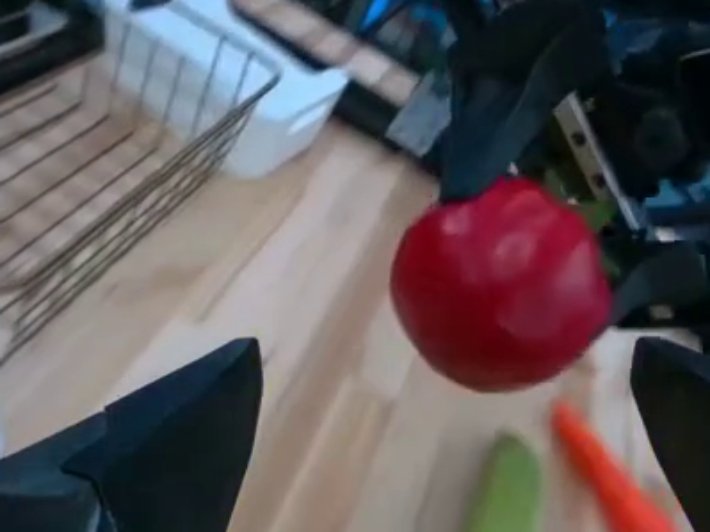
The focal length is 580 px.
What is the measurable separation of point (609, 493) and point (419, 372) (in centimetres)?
17.8

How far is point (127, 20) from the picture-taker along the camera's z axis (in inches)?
18.95

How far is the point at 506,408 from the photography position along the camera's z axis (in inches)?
19.06

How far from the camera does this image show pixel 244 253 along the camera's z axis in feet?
1.597

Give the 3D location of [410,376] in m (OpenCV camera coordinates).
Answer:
(0.046, 0.090, 0.468)

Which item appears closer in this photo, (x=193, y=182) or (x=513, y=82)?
(x=513, y=82)

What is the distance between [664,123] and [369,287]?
0.326m

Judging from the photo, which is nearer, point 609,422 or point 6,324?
point 6,324

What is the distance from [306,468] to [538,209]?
28.5cm

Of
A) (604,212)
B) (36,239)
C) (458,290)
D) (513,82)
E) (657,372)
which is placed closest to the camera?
(657,372)

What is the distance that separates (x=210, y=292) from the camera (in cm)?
44.9

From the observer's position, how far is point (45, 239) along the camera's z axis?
1.397 ft

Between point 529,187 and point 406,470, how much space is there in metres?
0.300

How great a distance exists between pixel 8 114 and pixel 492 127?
44.8cm

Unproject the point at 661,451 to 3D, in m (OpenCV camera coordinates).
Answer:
(0.052, 0.031, 0.093)

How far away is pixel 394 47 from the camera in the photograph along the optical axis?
2103 millimetres

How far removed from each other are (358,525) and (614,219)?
0.258m

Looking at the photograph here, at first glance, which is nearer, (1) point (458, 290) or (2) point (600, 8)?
(1) point (458, 290)

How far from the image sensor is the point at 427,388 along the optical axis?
1.529 ft

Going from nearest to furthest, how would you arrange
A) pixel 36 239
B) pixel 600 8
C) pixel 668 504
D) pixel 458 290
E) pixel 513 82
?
pixel 458 290 < pixel 600 8 < pixel 513 82 < pixel 36 239 < pixel 668 504

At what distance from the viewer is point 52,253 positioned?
42.2cm

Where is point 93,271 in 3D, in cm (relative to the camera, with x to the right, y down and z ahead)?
(-18.5, 0.4, 42.4)

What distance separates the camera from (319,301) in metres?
0.483
